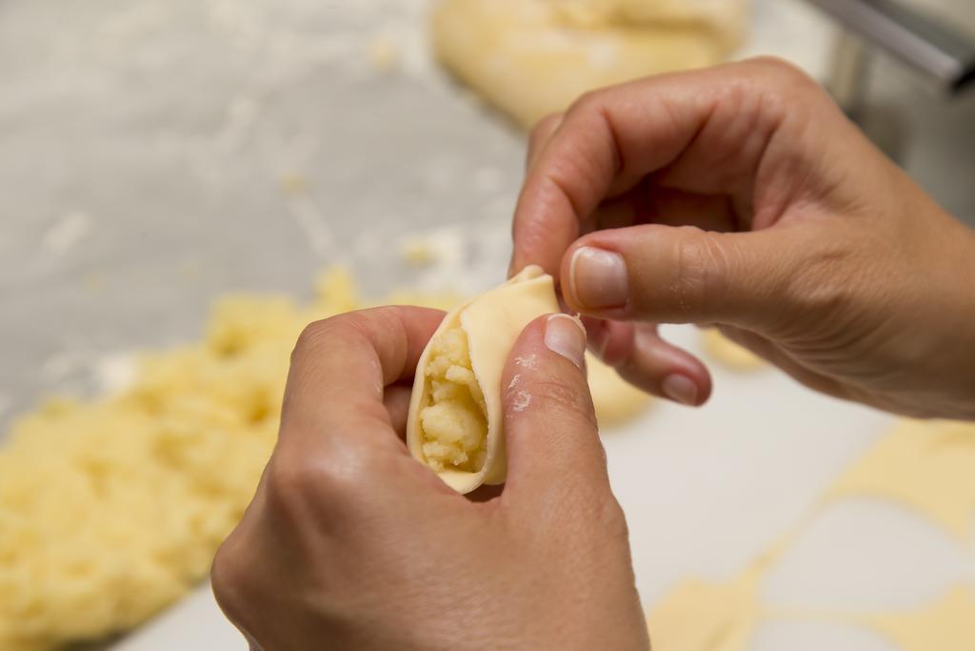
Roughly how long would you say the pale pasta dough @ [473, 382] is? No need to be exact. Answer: About 0.06 m
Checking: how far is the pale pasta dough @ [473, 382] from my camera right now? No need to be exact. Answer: About 0.33 m
